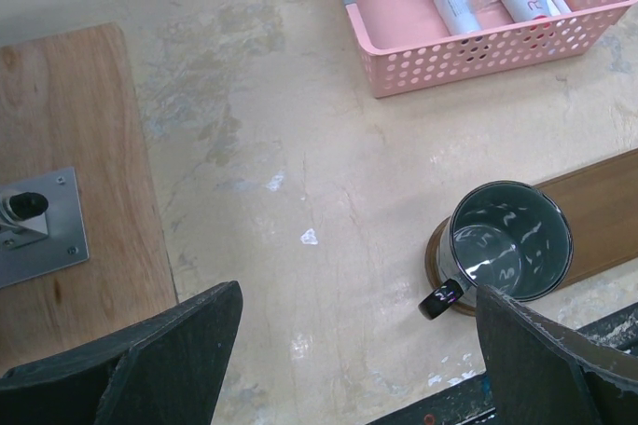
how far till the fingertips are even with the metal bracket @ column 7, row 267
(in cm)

13.3

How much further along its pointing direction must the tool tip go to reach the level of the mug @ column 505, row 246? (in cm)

14.4

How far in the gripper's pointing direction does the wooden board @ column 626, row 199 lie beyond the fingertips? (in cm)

20.3

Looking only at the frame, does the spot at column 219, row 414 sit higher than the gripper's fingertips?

no

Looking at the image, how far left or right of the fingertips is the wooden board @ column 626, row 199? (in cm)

25.4 to the right

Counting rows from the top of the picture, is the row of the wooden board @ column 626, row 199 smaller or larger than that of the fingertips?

smaller

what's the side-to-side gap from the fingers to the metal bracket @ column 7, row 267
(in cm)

33.0 to the left

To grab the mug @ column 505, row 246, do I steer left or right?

right

